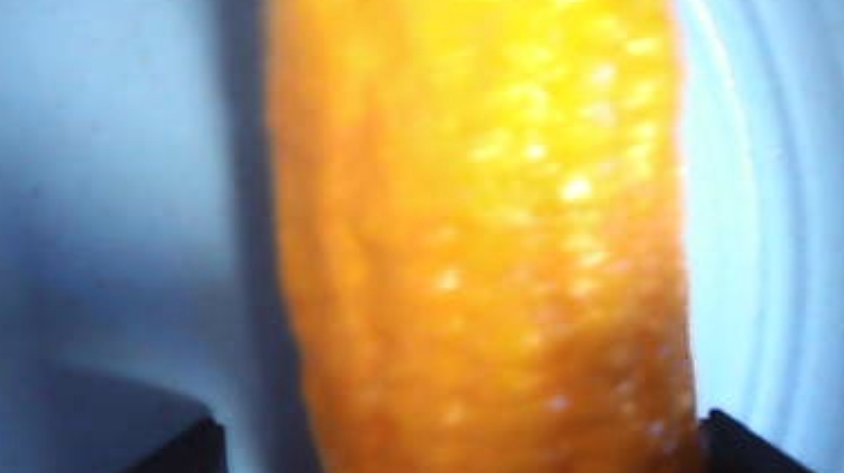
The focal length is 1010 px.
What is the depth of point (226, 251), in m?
0.144
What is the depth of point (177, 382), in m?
0.140
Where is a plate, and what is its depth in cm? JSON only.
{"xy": [3, 1], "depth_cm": 13.3}
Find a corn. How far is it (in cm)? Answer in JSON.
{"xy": [494, 331], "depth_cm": 10.4}
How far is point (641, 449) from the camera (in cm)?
10.8
